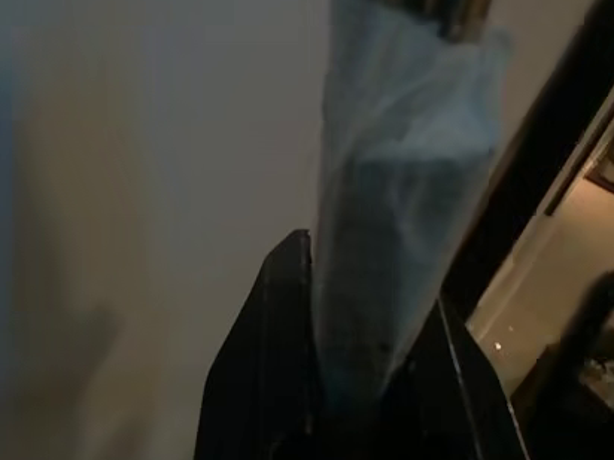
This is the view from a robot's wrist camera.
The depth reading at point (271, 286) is 8.3 centimetres.
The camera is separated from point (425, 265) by 6.2 centimetres.
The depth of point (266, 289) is 8.4 centimetres.
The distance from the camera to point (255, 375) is 7.0 centimetres.
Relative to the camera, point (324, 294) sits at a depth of 6.6 centimetres.
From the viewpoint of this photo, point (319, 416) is 7.1 centimetres away.
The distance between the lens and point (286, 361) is 7.1 centimetres.
